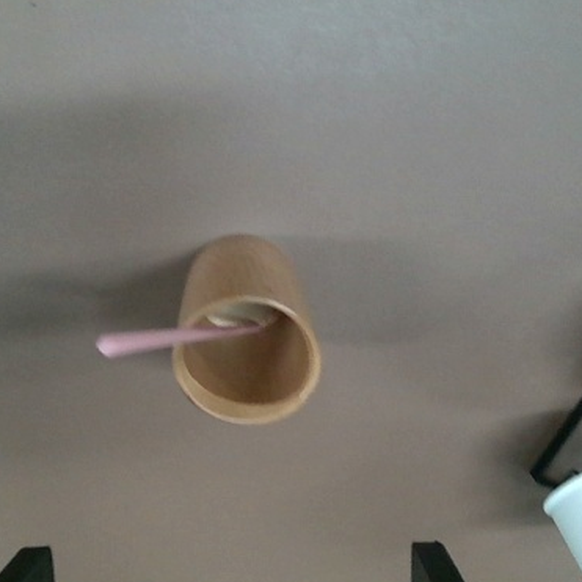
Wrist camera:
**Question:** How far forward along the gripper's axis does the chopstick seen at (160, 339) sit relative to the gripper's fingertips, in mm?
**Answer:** 129 mm

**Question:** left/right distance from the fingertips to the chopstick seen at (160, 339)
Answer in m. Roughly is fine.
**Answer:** left by 0.04 m

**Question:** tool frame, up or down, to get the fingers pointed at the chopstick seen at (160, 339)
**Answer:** up

